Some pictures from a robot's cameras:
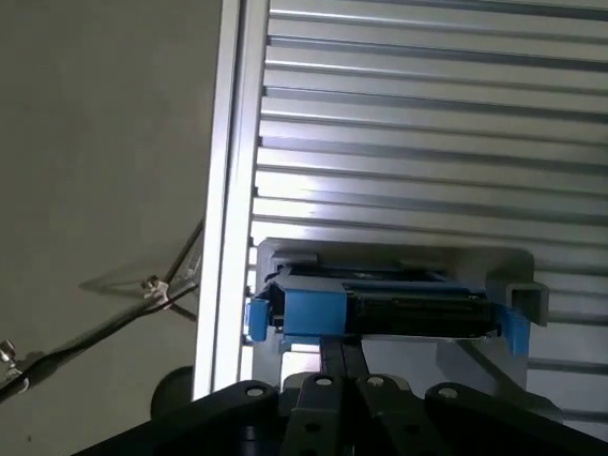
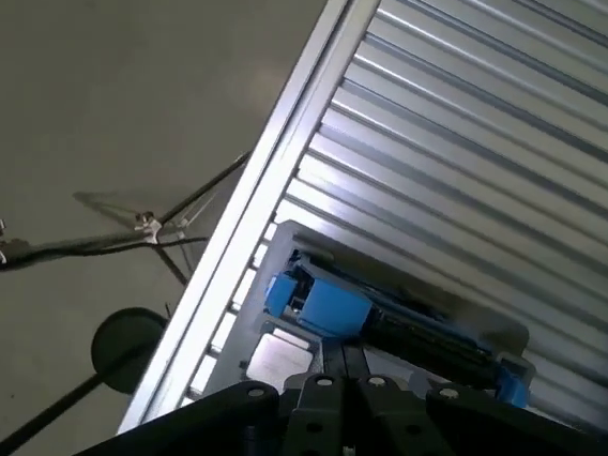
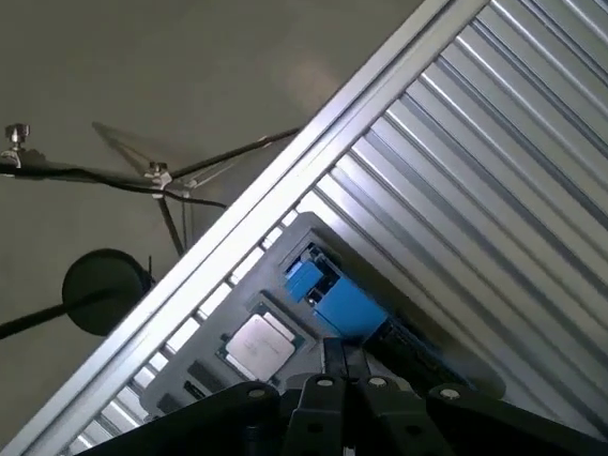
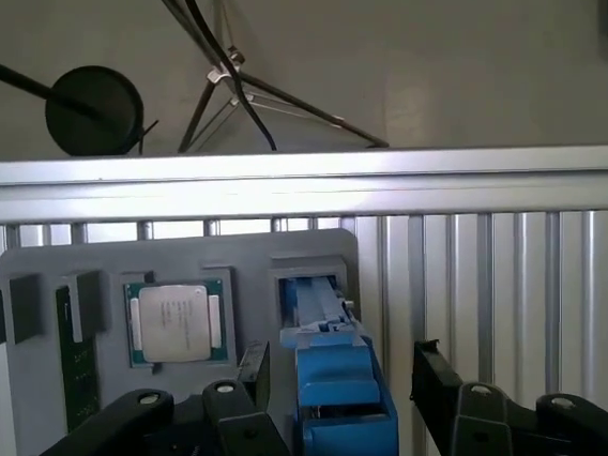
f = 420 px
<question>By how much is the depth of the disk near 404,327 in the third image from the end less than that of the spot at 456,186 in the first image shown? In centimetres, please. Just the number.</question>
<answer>14.7</answer>
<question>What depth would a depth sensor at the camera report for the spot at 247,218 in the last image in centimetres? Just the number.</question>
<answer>24.6</answer>
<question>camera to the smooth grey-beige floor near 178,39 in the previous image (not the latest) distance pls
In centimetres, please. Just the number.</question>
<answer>111.9</answer>
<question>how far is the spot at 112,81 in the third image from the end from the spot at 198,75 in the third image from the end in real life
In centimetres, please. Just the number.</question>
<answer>23.3</answer>
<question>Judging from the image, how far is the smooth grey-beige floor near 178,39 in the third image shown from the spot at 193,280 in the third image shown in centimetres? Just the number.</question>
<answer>98.8</answer>
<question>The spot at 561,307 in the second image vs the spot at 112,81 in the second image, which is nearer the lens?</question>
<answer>spot at 561,307 in the second image</answer>
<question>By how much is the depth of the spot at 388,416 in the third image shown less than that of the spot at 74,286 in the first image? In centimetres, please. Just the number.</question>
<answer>106.7</answer>
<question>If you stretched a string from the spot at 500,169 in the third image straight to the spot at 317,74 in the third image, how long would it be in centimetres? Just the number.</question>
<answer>88.7</answer>
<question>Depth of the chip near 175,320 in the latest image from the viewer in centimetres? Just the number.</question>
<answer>22.7</answer>
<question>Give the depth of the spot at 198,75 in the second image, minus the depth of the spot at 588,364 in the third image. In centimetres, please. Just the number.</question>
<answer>79.5</answer>
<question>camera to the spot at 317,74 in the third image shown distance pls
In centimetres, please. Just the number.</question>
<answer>112.6</answer>
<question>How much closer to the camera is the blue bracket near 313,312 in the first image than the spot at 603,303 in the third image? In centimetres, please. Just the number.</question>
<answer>15.4</answer>
